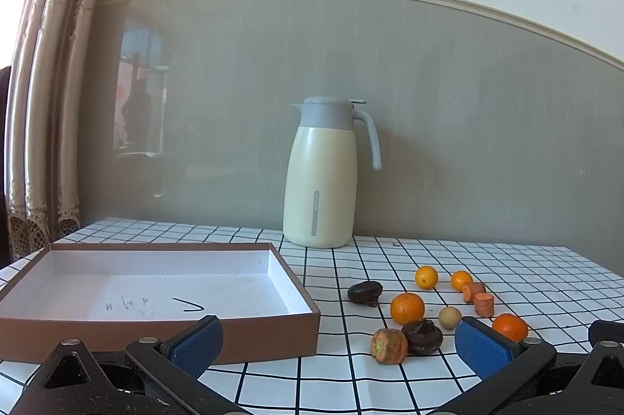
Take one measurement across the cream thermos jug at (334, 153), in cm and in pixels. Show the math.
Physical span ~ 26.8 cm
Endpoints: (326, 247), (340, 98)
Span in the image = sqrt((340 - 326)**2 + (247 - 98)**2) = 150 px
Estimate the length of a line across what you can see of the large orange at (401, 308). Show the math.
Physical span ~ 3.8 cm
Endpoints: (390, 312), (423, 303)
Span in the image = sqrt((423 - 390)**2 + (312 - 303)**2) = 34 px
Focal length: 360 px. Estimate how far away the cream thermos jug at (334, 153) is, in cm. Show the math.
Depth = focal length * physical span / span in the image = 360 * 26.8 / 150 = 64.3 cm
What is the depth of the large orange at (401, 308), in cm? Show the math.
Depth = focal length * physical span / span in the image = 360 * 3.8 / 34 = 40.2 cm
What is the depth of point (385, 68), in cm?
69.6
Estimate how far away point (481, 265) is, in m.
0.620
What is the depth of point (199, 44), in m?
0.655
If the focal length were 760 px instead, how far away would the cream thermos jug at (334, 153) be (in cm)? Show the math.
Depth = focal length * physical span / span in the image = 760 * 26.8 / 150 = 135.8 cm
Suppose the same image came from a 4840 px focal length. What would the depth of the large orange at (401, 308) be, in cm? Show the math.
Depth = focal length * physical span / span in the image = 4840 * 3.8 / 34 = 540.9 cm
